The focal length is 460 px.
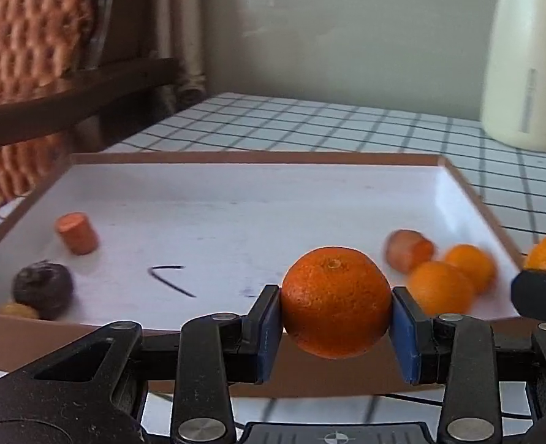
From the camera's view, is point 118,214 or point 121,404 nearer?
point 121,404

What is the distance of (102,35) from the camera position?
624mm

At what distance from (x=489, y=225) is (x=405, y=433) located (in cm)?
24.5

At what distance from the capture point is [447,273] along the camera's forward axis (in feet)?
0.771

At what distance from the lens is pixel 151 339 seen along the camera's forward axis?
0.100 metres

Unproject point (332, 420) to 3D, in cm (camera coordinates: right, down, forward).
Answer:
(2.6, 9.5, 20.3)

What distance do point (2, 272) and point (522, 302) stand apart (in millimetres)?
294

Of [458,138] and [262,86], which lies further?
[262,86]

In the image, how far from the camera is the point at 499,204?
38.4cm

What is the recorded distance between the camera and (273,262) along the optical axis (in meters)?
0.315

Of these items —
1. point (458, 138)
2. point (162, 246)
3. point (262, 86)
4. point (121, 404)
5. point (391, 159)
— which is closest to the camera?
point (121, 404)

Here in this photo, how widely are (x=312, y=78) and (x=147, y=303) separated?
548 mm

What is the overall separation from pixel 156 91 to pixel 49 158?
0.216 metres

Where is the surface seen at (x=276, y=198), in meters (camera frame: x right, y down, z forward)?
(0.002, -0.020, 0.387)

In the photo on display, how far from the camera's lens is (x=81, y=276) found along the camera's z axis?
302mm

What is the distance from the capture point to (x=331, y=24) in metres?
0.671

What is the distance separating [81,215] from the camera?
0.324m
